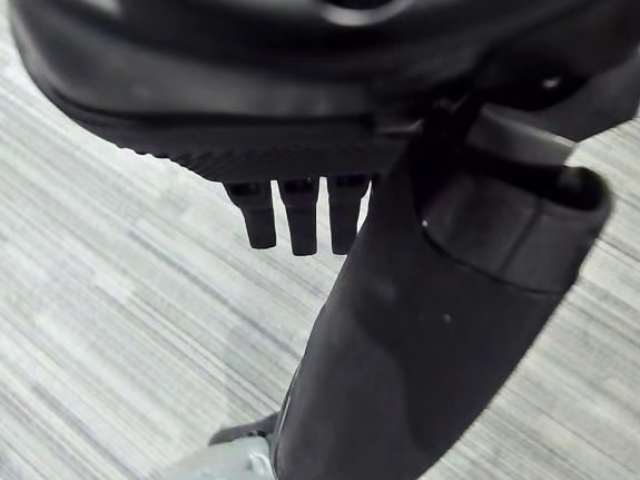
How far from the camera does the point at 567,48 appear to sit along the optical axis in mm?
67

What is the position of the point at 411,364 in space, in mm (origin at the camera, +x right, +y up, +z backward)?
(18, -24, -64)

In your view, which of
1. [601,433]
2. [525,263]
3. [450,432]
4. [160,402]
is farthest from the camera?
[160,402]

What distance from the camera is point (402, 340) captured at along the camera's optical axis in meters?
0.063

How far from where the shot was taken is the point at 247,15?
0.063m

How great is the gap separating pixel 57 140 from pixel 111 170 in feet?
0.522

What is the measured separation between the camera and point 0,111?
82.5 cm

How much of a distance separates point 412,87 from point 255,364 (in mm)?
637

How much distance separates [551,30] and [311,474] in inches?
5.77

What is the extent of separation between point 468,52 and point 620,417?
0.745 meters

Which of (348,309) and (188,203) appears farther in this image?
(188,203)

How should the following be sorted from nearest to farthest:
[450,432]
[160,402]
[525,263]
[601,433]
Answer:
1. [525,263]
2. [450,432]
3. [601,433]
4. [160,402]

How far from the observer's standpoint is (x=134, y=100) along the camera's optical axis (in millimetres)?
75

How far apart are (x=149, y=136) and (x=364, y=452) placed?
0.277 ft

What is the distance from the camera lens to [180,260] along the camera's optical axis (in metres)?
0.698

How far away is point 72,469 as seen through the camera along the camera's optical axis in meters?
0.650

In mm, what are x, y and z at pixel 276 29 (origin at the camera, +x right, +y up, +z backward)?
(-8, 39, -64)

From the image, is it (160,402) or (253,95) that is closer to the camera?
(253,95)

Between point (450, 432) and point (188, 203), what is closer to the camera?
point (450, 432)

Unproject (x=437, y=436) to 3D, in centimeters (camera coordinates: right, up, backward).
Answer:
(2.5, -4.2, -7.0)

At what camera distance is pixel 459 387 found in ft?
0.205

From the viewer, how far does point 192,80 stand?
66 millimetres

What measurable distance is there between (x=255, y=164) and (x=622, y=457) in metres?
0.777
